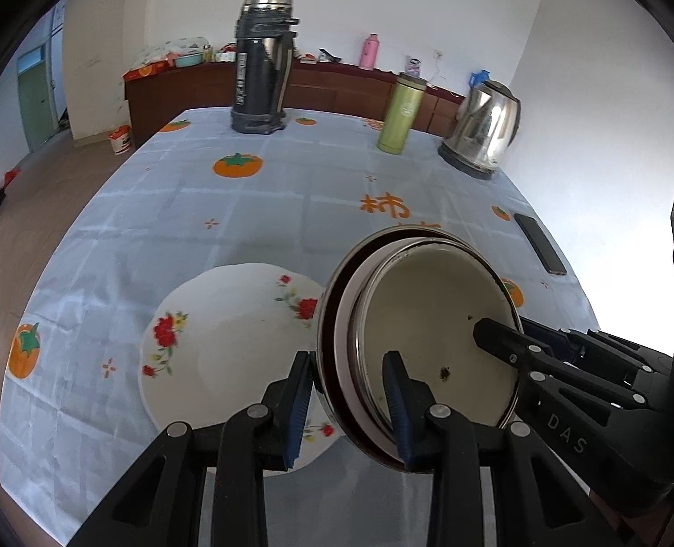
Question: So how far away from us is the spot at pixel (292,169) in this picture (centimeters)? Round it.
Answer: 44 centimeters

Question: The spot at pixel (433,226) nearer to the lens than the spot at pixel (263,295)?
Answer: no

Question: Need depth of the spot at pixel (566,323) from the camera. Answer in centimeters. Round it.
Answer: 32 centimeters

Question: Find the distance between the spot at pixel (553,209) and the camera. Answer in centimeters. Round it.
Answer: 149 centimeters

Question: Which has the larger distance to the camera, the spot at pixel (447,426) or the spot at pixel (564,184)?
Answer: the spot at pixel (564,184)

Question: Distance from the spot at pixel (564,184) to the spot at pixel (447,426) (centimeters)? Round it.
Answer: 215 centimeters

Question: how far apart the spot at pixel (292,169) and the spot at pixel (263,295)
Answer in centimeters. Round it.
Answer: 28 centimeters

